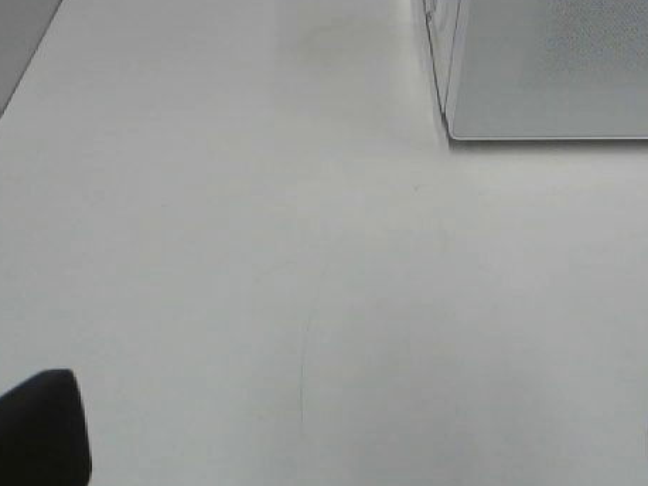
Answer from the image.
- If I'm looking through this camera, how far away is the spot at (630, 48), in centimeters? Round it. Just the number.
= 46
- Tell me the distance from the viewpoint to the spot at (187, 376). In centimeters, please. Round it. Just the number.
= 42
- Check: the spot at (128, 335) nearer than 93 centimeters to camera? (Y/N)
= Y
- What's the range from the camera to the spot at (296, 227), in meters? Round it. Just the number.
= 0.49
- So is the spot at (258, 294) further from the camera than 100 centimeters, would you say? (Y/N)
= N
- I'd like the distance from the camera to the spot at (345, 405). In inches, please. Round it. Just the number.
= 16
